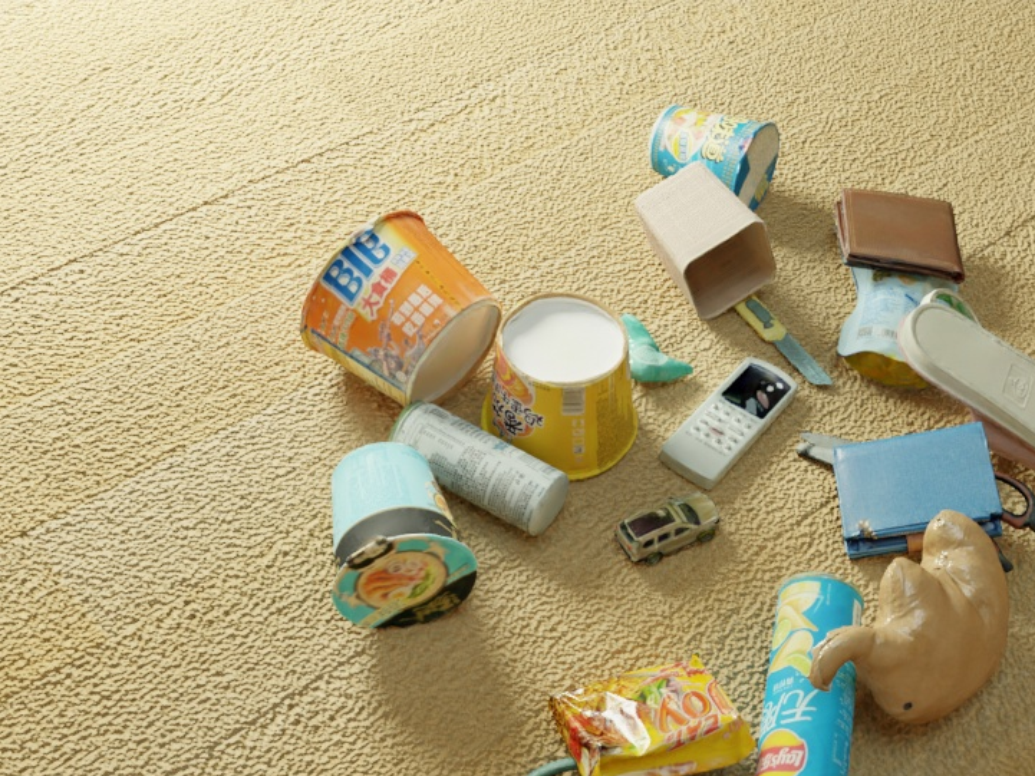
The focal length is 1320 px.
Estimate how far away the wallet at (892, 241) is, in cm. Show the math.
Edge pixels: (836, 225), (958, 244)
Actual size ~ 12.1 cm
Size in pixels = sqrt((958 - 836)**2 + (244 - 225)**2) = 123 px
Distance from the camera = focal length * actual size / size in pixels = 1320 * 12.1 / 123 = 129.9 cm
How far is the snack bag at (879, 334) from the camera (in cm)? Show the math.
Edge pixels: (905, 272), (886, 385)
Actual size ~ 11.1 cm
Size in pixels = sqrt((905 - 886)**2 + (385 - 272)**2) = 115 px
Distance from the camera = focal length * actual size / size in pixels = 1320 * 11.1 / 115 = 127.4 cm
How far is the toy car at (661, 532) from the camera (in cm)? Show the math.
Edge pixels: (621, 548), (716, 507)
Actual size ~ 8.6 cm
Size in pixels = sqrt((716 - 621)**2 + (548 - 507)**2) = 103 px
Distance from the camera = focal length * actual size / size in pixels = 1320 * 8.6 / 103 = 110.2 cm
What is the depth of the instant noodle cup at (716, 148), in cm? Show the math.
Edge pixels: (653, 126), (775, 171)
Actual size ~ 13.1 cm
Size in pixels = sqrt((775 - 653)**2 + (171 - 126)**2) = 130 px
Distance from the camera = focal length * actual size / size in pixels = 1320 * 13.1 / 130 = 133.0 cm
